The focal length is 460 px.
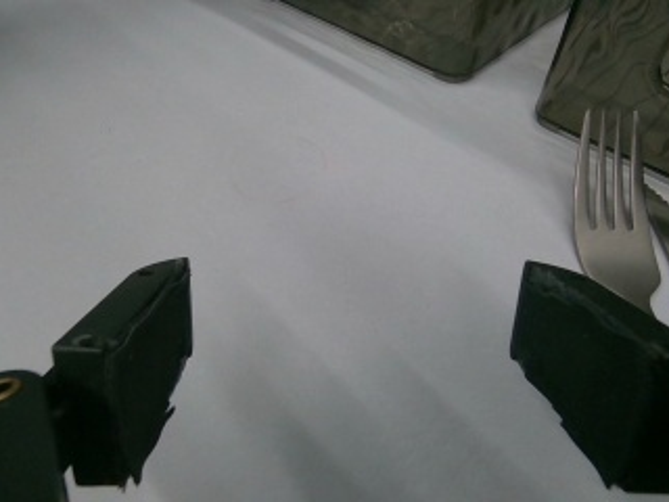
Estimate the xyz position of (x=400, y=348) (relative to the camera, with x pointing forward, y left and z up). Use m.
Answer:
(0.134, -0.019, -0.028)

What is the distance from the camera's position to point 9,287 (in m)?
0.151

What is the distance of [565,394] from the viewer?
0.077 metres

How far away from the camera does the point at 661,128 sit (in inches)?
6.42

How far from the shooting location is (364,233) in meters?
0.161

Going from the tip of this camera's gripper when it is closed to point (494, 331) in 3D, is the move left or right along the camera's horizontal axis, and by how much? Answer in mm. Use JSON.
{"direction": "right", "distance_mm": 45}

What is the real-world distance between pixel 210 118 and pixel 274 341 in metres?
0.118

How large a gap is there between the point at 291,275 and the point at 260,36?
0.527 feet

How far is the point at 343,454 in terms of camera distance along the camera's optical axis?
0.382ft

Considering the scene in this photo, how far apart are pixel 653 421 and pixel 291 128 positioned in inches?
6.55

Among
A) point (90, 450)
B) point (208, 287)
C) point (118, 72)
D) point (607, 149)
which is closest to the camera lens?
point (90, 450)

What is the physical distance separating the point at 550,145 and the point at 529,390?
0.104 metres

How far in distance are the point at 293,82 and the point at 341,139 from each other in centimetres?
4.9

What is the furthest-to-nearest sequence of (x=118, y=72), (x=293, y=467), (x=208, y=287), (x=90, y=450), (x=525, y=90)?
1. (x=118, y=72)
2. (x=525, y=90)
3. (x=208, y=287)
4. (x=293, y=467)
5. (x=90, y=450)

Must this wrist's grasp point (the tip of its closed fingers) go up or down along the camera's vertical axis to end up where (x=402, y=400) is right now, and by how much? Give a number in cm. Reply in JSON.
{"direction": "down", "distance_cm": 3.4}

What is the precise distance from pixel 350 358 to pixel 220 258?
0.058m

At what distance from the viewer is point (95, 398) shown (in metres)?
0.062

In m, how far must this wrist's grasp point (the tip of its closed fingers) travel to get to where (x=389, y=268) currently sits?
0.042

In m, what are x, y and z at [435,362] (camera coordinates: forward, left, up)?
(0.131, -0.029, -0.032)

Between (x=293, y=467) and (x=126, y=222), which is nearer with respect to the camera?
(x=293, y=467)

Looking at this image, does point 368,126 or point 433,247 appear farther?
point 368,126

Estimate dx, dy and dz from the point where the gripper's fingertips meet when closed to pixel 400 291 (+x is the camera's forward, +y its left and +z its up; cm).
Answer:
(3.3, -1.9, -0.6)

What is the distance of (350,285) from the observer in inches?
5.81

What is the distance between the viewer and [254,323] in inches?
5.51

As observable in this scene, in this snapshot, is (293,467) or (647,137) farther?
(647,137)

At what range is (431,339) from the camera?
0.444ft

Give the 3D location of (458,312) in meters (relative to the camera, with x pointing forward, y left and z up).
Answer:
(0.141, -0.038, -0.019)
